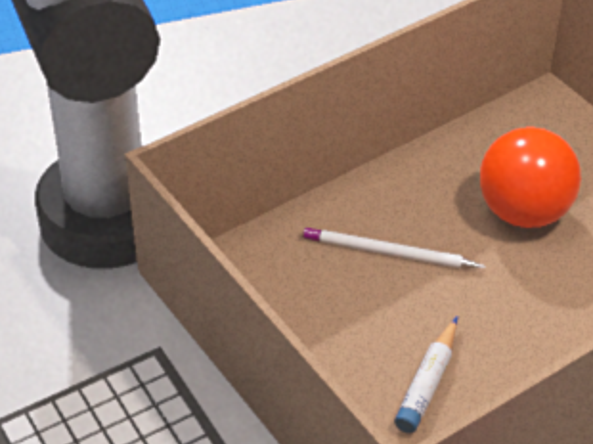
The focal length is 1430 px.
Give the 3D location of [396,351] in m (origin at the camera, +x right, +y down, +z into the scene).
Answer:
(0.069, 0.089, 0.990)

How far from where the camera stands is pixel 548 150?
102.5cm

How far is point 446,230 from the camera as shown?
3.507ft

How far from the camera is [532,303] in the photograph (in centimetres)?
102.1

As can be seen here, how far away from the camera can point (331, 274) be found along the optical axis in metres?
1.038

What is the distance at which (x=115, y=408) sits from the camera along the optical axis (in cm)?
93.8

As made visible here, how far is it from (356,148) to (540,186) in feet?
0.501

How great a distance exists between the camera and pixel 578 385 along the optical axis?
864 mm

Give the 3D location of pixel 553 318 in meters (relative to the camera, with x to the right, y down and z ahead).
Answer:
(0.181, 0.068, 1.011)

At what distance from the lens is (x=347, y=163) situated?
3.620 ft

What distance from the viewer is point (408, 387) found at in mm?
969

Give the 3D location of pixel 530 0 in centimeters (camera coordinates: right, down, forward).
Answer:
(18.3, -17.2, 111.4)

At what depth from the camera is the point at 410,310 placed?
3.331 feet
